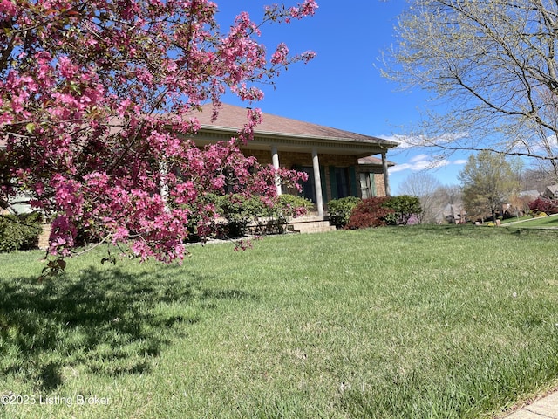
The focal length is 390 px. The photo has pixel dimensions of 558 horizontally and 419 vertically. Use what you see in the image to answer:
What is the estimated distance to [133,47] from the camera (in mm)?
3096

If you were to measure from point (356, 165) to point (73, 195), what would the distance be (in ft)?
60.3

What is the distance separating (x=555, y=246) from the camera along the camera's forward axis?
25.1 feet

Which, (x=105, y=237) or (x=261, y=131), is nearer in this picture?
(x=105, y=237)

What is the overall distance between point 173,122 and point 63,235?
1325 millimetres

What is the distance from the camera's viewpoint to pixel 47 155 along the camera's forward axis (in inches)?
95.7

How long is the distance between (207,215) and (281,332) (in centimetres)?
119

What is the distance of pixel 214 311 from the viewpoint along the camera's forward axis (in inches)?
156

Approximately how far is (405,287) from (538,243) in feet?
17.8

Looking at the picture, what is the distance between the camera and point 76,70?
2.19 m

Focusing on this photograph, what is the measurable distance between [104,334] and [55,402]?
116 cm

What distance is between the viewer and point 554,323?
9.67 feet

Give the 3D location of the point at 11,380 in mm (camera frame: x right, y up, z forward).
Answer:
(-1733, -1105, 2529)

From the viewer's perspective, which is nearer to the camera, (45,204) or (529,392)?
(529,392)

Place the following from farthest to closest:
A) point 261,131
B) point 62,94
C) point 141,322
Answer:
point 261,131, point 141,322, point 62,94

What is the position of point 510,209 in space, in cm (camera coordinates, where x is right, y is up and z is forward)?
(2825, -5, 4759)

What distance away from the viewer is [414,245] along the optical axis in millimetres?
8258

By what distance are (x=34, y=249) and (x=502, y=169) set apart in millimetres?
41260

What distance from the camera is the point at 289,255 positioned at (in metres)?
7.55

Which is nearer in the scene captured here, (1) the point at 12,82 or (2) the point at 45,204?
(1) the point at 12,82

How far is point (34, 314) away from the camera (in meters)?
3.93

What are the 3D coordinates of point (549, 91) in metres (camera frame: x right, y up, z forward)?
(7.18, 3.13, 10.34)

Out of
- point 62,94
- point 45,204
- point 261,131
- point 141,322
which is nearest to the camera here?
point 62,94
